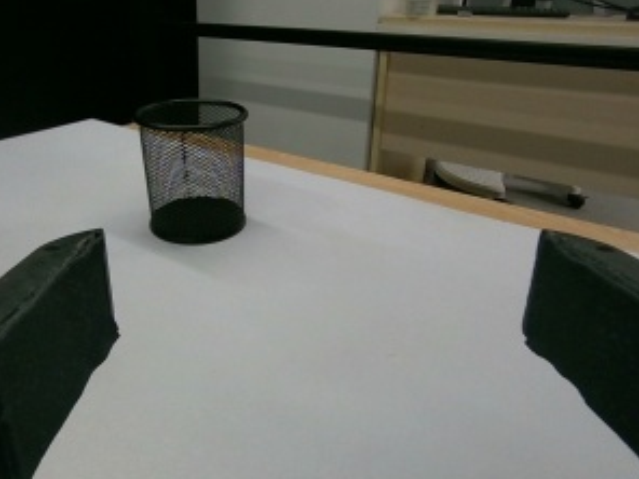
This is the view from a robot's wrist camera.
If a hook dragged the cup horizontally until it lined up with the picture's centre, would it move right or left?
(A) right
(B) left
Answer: (A)
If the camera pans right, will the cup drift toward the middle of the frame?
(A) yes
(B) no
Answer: (B)
